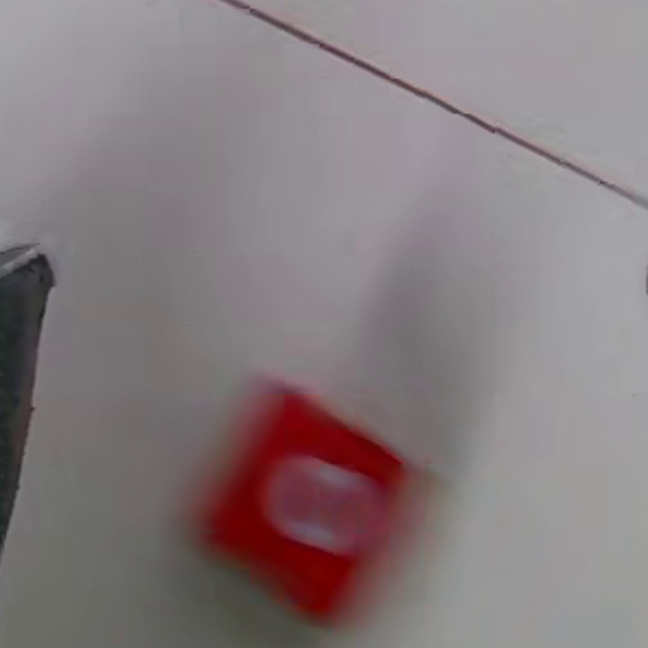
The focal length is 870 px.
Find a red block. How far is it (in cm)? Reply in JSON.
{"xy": [309, 502], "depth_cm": 14.6}
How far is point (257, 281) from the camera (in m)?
0.176
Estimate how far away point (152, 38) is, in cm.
20.9
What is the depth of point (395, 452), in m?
0.155
